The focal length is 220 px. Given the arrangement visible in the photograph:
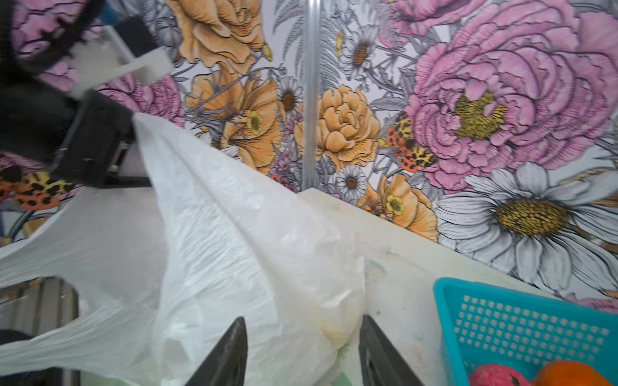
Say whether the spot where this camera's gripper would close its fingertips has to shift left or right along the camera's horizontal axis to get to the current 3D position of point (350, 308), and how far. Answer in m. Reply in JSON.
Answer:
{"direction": "right", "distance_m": 0.065}

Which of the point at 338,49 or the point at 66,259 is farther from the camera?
the point at 338,49

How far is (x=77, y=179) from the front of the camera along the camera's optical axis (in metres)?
0.164

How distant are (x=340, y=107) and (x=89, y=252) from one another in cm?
69.5

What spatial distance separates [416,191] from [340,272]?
1.435 ft

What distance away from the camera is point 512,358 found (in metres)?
0.325

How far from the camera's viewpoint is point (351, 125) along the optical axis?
0.703 metres

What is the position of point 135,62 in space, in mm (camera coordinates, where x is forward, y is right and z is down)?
(184, -142, -113)

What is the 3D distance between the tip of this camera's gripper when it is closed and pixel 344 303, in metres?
0.211

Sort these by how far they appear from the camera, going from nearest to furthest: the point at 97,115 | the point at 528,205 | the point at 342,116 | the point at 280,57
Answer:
the point at 97,115 → the point at 528,205 → the point at 280,57 → the point at 342,116

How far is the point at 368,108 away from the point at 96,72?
61.8 cm

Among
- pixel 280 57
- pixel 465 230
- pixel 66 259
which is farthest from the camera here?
pixel 280 57

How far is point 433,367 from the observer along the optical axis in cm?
32.5

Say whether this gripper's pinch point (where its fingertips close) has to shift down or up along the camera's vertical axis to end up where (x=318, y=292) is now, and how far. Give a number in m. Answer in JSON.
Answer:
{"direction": "down", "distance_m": 0.051}

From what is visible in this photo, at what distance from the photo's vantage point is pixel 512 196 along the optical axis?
463 millimetres

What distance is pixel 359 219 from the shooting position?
0.670 m

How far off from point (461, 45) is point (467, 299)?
0.476 metres

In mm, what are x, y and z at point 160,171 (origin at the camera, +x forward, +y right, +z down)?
(190, -125, -27)

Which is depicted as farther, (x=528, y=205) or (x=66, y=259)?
(x=528, y=205)

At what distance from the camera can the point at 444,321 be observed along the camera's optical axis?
27.3 cm

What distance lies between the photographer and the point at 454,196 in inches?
21.39

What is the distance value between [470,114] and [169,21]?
0.672 metres

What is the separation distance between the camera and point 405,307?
41.2 centimetres

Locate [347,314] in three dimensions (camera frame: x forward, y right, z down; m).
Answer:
(0.294, 0.060, 0.140)

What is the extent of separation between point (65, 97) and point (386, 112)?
2.075ft

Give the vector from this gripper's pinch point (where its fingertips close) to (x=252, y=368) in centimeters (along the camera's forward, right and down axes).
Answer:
(10.7, -4.5, 9.3)

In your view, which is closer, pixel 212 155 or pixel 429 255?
pixel 212 155
